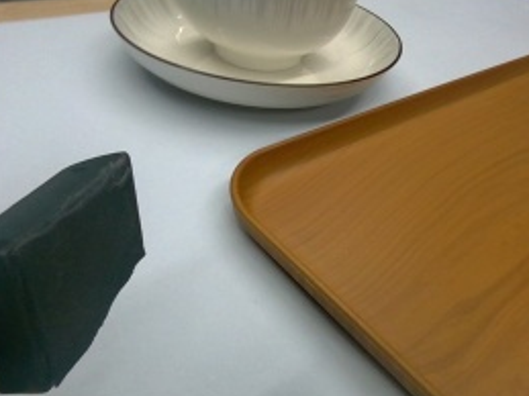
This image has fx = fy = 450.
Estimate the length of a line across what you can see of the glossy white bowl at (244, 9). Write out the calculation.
Actual size ~ 9.5 cm
Edges: (182, 9), (352, 9)
Size in the image = 352 - 182 = 170 px
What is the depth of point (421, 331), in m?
0.150
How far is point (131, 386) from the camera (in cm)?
12.4
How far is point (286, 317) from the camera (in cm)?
14.9
